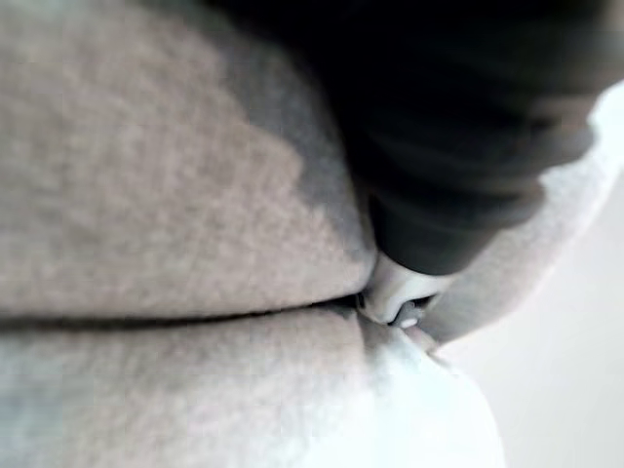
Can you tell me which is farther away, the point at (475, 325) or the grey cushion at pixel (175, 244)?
point at (475, 325)
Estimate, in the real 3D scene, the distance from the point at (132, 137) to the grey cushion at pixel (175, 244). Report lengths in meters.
0.018
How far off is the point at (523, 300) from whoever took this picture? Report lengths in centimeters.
9.2
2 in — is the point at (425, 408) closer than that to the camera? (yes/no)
No
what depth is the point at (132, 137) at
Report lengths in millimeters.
42
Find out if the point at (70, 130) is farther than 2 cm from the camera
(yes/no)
Yes
